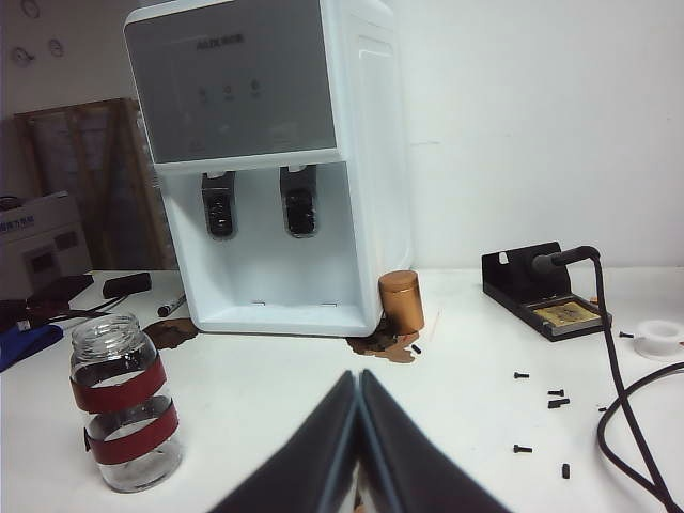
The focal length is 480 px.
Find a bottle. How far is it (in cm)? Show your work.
Position in the image: (122, 395)
Opposite edges: (102, 316), (145, 487)
Apparent size = √((145 - 102)² + (487 - 316)²) = 176 px
True size ≈ 13.6 cm
Distance = focal length · true size / apparent size = 480 · 13.6 / 176 = 37.1 cm
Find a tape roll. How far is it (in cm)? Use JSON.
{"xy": [658, 341], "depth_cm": 47.2}
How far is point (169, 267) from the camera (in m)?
2.31
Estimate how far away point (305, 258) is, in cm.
60.5
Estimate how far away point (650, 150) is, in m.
0.65
